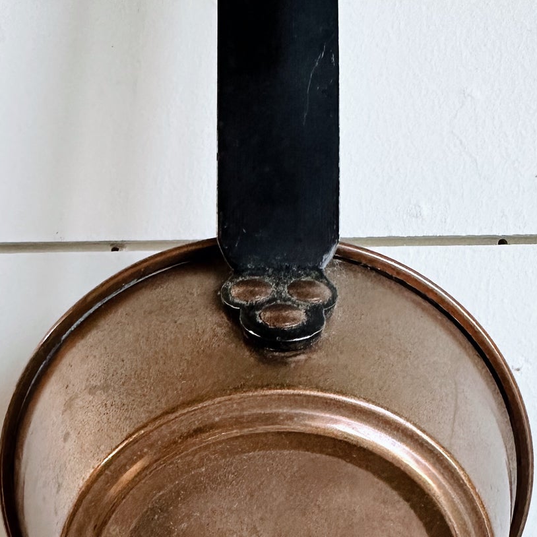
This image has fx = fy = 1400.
Operator: Under 25 inches from the camera, the copper saucepan? Yes or no?
Robot: Yes
Operator: Estimate the true distance between the surface at (325,235) and the copper saucepan @ (267,502). Roughly is fine. Spell it out.
Robot: Three inches
Operator: Report the depth value at the surface at (325,235). Roughly is fine. Spell it out.
Robot: Fourteen inches
Operator: Guess how far the surface at (293,415) is from the lens. Roughly is fine. Spell it out.
Robot: Thirteen inches
Operator: Less than 30 inches from the camera: is that where the surface at (189,101) is? Yes or no?
Robot: Yes
Operator: What depth would a depth sensor at the camera report for the surface at (293,252)? Roughly is fine. Spell it out.
Robot: Fourteen inches
